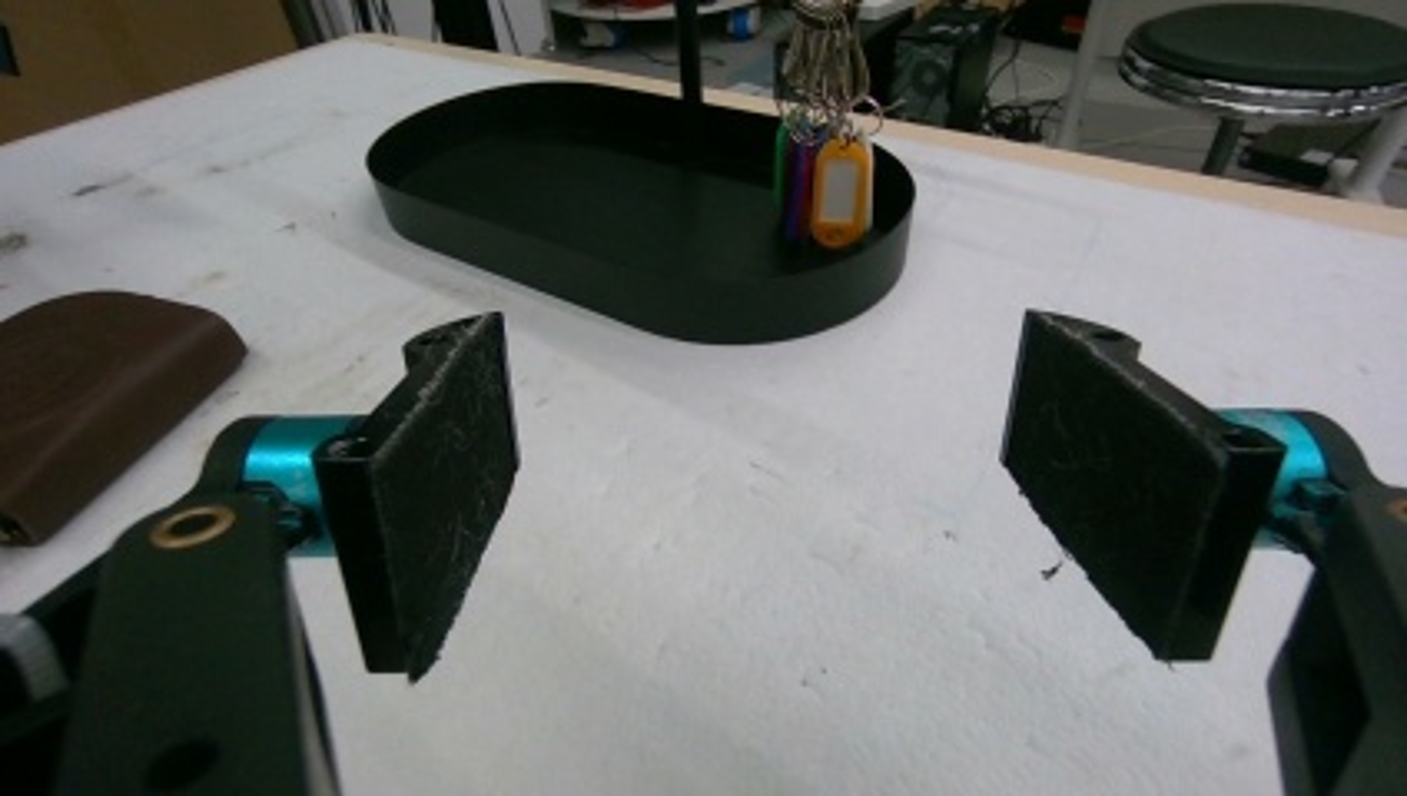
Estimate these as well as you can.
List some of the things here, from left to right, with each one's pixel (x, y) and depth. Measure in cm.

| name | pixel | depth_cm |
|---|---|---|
| brown leather case | [87, 383] | 24.7 |
| black oval tray | [655, 213] | 36.9 |
| green key tag | [781, 157] | 31.5 |
| black round stool | [1239, 64] | 81.6 |

